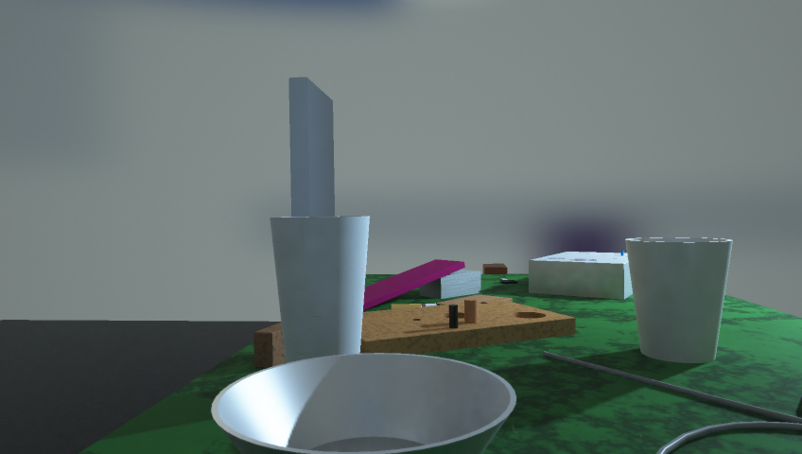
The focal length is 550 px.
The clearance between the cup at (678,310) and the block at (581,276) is 24 cm.
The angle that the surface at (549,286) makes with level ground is 90 degrees.
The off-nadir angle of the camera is 89 degrees.
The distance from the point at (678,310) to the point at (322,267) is 27 cm.
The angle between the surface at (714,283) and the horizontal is 83 degrees.
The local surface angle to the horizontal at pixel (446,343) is 90 degrees.
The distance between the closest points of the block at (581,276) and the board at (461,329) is 16 cm.
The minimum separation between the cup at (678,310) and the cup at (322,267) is 21 cm.
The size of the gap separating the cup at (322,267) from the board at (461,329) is 4 cm.
